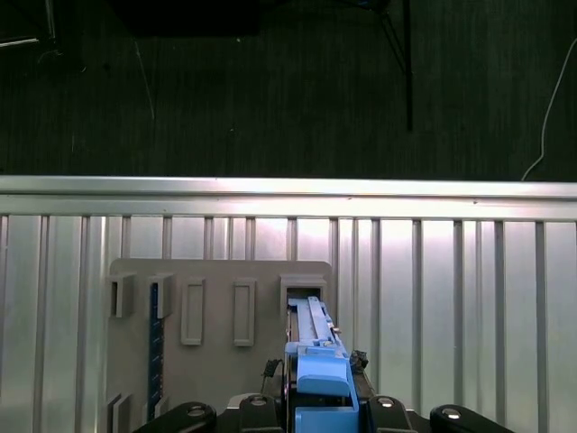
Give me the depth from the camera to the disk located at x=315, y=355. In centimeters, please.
I'd say 14.0 cm.
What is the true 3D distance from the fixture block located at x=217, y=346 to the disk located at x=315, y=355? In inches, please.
About 8.2 in, straight-line.
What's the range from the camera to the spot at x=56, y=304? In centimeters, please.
The spot at x=56, y=304 sits about 33.3 cm away.
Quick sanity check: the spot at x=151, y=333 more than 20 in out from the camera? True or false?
False.
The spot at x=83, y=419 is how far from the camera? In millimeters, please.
I'd say 330 mm.
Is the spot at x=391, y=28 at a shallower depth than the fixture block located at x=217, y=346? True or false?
False.
